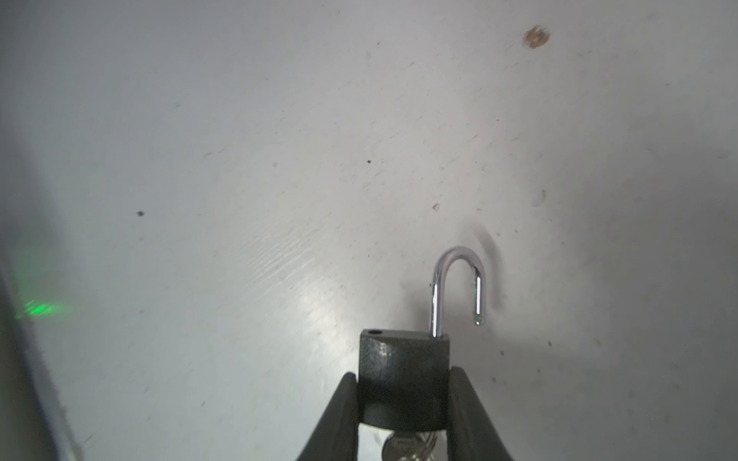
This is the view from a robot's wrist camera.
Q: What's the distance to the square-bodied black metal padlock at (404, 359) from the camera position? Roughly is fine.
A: Approximately 3 inches.
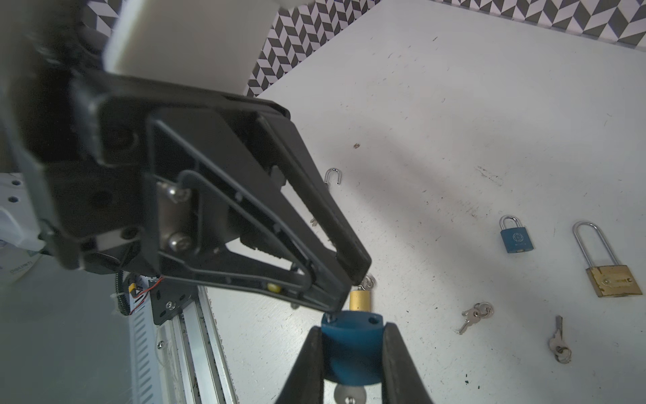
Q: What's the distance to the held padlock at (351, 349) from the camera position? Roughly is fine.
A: Approximately 3 inches.
